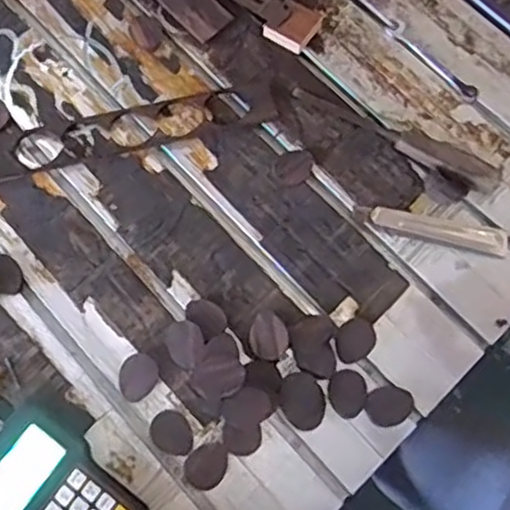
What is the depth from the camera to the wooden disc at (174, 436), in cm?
64.1
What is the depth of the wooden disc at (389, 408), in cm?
64.8
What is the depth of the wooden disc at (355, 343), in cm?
67.2
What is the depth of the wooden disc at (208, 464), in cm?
63.1
